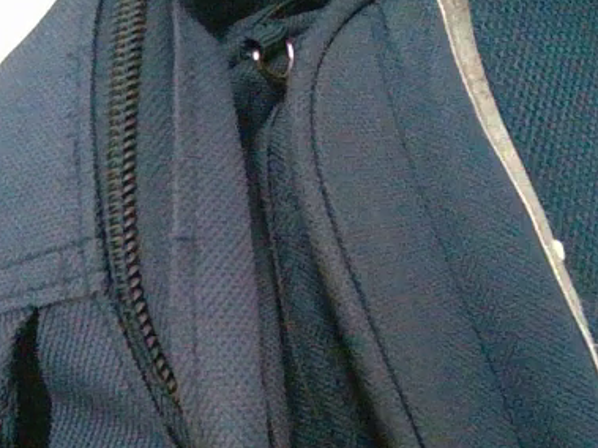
**Question:** how far apart the spot at (26,286) and the spot at (319,163)
[A] 158 mm
[B] 48 mm
[C] 87 mm
[D] 26 mm
**Answer:** B

**Question:** Report the point-to-point distance between the spot at (122,186) and the spot at (144,161). Report lengths in millimeters.
**Answer:** 5 mm

**Question:** Camera-to-spot at (319,163) range?
[A] 99 mm
[B] 145 mm
**Answer:** A

**Question:** How far is the spot at (144,161) from me, looking through this camera?
[A] 177 mm
[B] 85 mm
**Answer:** B

